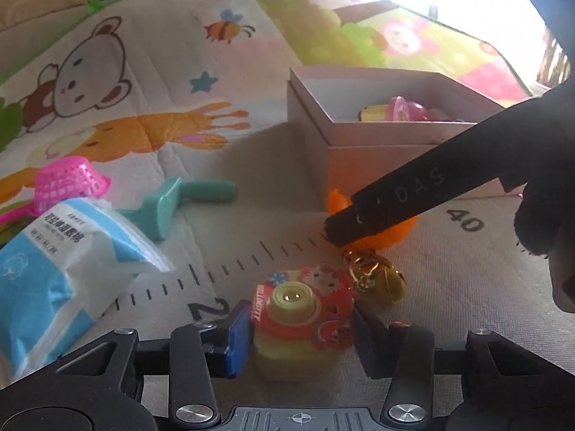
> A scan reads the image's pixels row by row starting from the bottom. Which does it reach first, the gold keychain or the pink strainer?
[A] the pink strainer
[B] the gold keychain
B
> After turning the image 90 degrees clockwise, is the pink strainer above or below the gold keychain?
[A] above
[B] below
A
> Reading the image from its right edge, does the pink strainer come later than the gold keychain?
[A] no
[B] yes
B
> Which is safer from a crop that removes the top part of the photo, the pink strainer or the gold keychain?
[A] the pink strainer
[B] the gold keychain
B
